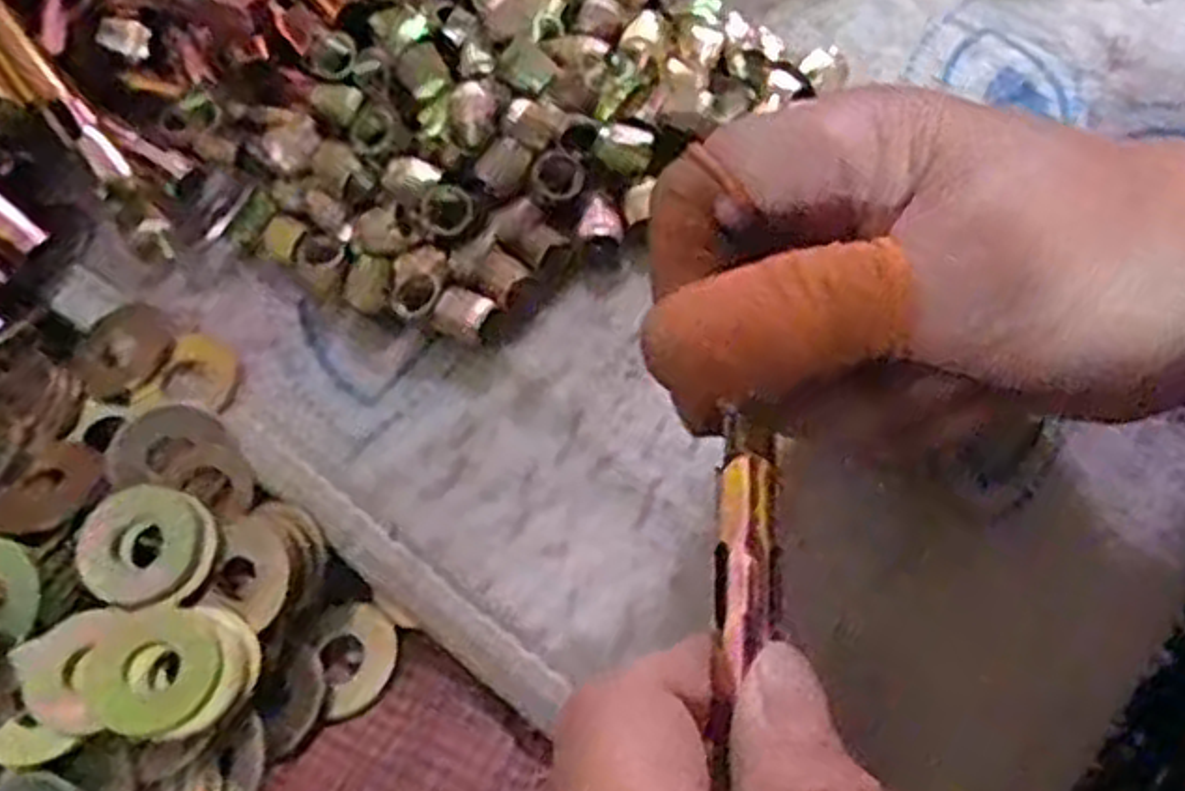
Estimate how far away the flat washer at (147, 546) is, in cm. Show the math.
Edges: (75, 544), (218, 544)
Physical span: about 3.0 cm
Span in pixels = 218 - 75 = 143 px
Focal length: about 1150 px
Depth = focal length * physical span / span in pixels = 1150 * 3.0 / 143 = 24.1 cm
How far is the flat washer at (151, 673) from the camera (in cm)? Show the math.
Edges: (79, 669), (222, 669)
Physical span: about 2.9 cm
Span in pixels = 222 - 79 = 143 px
Depth = focal length * physical span / span in pixels = 1150 * 2.9 / 143 = 23.3 cm
